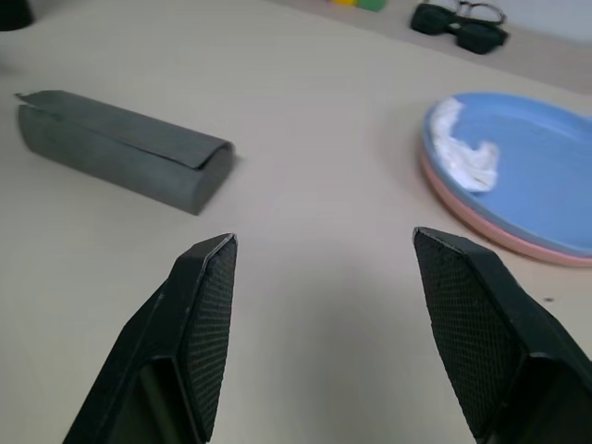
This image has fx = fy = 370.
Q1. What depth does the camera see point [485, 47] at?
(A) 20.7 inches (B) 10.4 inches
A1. (A)

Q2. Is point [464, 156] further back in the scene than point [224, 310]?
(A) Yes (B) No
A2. (A)

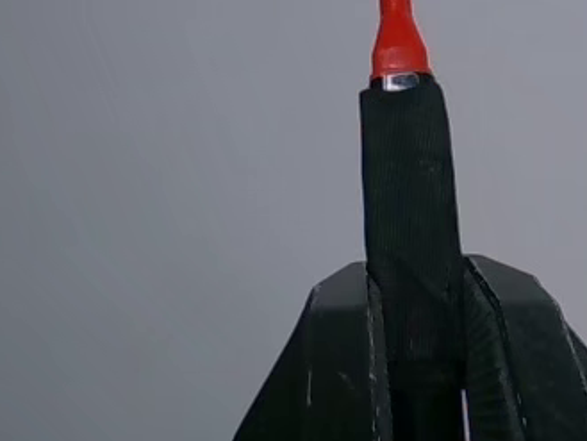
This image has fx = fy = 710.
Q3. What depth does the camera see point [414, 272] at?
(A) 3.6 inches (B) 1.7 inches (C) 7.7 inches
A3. (A)

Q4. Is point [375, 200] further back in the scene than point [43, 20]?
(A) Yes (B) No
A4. (B)

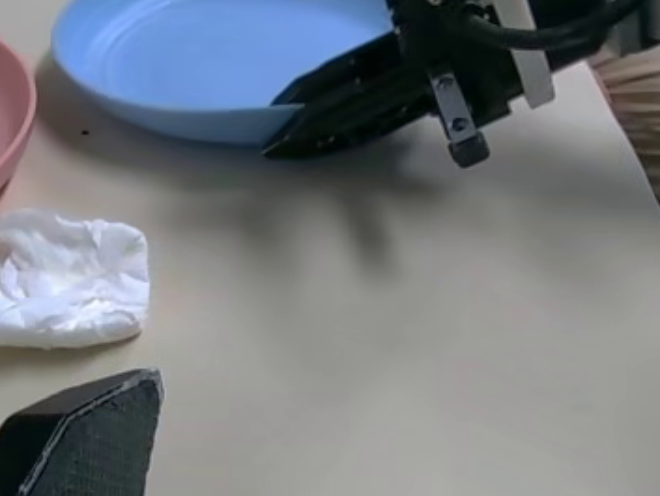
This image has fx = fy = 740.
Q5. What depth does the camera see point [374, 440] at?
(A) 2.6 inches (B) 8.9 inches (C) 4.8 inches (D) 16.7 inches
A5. (B)

